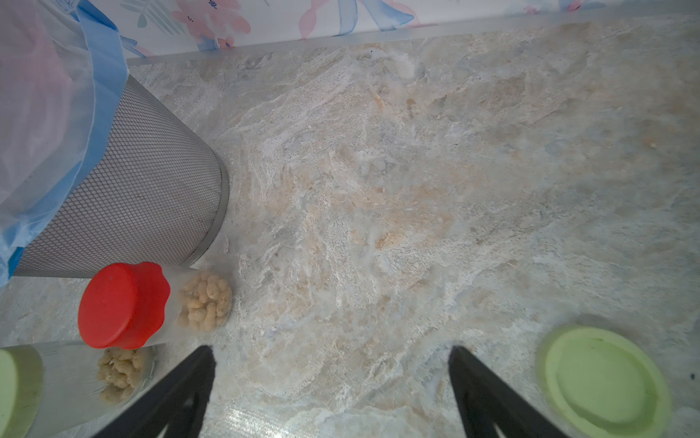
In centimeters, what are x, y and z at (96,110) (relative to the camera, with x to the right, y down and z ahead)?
(-18.2, -7.8, 18.7)

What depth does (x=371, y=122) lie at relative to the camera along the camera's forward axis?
0.34 metres

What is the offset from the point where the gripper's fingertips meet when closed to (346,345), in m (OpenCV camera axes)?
(0.012, 0.079, 0.175)

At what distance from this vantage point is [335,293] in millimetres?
288

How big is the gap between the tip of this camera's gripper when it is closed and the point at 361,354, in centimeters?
19.0

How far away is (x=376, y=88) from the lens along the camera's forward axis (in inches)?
13.87

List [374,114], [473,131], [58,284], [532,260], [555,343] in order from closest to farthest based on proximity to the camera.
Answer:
[555,343] → [532,260] → [473,131] → [374,114] → [58,284]

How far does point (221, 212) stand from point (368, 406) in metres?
0.29

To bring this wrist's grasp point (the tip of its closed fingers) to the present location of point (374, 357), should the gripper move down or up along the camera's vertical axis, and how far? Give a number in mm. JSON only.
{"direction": "down", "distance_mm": 86}

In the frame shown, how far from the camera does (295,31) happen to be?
43.3cm

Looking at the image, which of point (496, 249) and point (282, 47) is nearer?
point (496, 249)

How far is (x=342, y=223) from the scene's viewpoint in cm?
30.9

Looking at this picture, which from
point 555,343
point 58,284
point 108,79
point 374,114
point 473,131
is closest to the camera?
point 108,79

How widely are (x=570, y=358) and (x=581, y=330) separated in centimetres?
2.5

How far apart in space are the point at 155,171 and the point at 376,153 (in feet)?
0.83

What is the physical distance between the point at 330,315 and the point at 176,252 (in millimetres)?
206

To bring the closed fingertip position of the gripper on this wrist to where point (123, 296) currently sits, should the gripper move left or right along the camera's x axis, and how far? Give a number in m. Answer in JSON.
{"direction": "left", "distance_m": 0.177}

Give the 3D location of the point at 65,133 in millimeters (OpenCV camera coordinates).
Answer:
(-187, -56, 170)

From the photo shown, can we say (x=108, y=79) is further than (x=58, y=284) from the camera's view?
No

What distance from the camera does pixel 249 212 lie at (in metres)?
0.35

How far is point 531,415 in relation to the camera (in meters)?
0.06

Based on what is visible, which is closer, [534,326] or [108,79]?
[108,79]

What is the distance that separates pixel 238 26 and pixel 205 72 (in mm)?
100

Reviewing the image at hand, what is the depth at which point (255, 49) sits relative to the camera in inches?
17.56

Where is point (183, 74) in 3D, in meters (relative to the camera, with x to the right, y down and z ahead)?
(-0.295, -0.265, 0.481)

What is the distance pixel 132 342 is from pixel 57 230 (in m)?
0.10

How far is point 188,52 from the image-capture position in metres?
0.50
